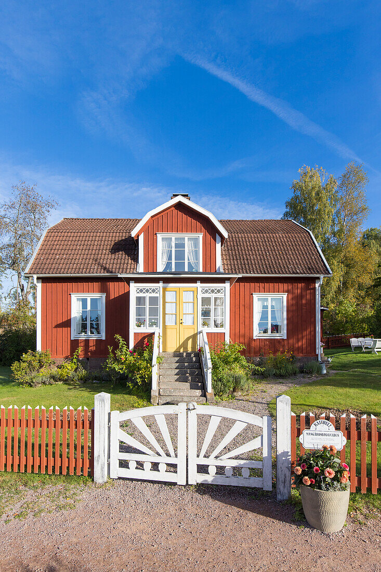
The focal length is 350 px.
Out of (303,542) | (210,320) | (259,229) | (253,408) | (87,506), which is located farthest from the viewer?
(259,229)

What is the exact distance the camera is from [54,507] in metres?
4.46

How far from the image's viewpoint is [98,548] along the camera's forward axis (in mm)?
3688

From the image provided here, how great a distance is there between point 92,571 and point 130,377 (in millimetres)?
9260

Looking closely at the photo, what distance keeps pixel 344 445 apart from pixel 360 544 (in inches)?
40.8

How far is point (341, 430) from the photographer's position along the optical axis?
14.9 ft

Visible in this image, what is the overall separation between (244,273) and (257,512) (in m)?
10.9

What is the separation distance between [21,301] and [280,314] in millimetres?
17416

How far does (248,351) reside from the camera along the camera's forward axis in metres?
14.7

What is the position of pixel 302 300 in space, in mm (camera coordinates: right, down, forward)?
(4743, 604, 14945)

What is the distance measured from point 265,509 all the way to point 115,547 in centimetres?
188

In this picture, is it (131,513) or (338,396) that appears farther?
(338,396)

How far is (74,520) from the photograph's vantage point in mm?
4195

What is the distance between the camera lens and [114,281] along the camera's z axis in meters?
14.8

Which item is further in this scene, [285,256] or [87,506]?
[285,256]

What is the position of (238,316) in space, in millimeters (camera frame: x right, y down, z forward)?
(2010, 1300, 14867)

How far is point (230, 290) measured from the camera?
15.0 m

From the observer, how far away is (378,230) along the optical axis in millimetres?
47062

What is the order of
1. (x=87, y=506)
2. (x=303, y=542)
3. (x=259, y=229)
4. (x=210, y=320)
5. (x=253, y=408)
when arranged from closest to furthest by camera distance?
(x=303, y=542) → (x=87, y=506) → (x=253, y=408) → (x=210, y=320) → (x=259, y=229)

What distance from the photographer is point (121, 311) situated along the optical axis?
14672mm

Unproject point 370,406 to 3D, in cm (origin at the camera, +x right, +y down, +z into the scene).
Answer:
(434, 290, 854)

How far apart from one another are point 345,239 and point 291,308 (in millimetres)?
20057

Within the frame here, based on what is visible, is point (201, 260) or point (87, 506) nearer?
point (87, 506)
